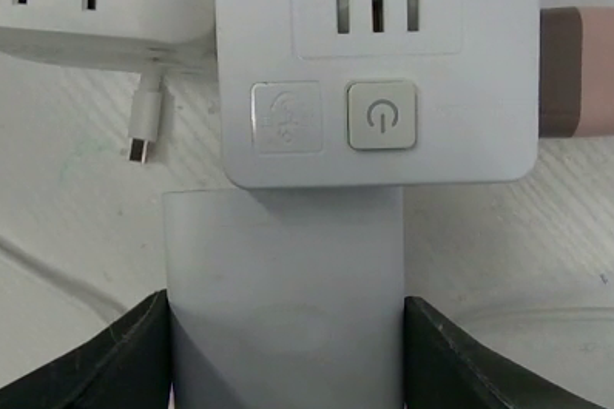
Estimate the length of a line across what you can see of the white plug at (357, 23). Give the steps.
Real size ≈ 5.7 cm
Edge pixels: (218, 23), (537, 23)
Apparent size = 537 - 218 = 319 px
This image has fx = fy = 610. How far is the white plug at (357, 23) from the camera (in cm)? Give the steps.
Distance from the camera = focal length × real size / apparent size = 610 × 5.7 / 319 = 10.9 cm
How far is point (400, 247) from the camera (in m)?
0.136
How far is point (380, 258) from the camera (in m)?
0.136
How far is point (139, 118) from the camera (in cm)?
20.0
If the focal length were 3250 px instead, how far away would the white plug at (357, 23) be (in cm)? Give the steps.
Distance from the camera = focal length × real size / apparent size = 3250 × 5.7 / 319 = 58.1 cm
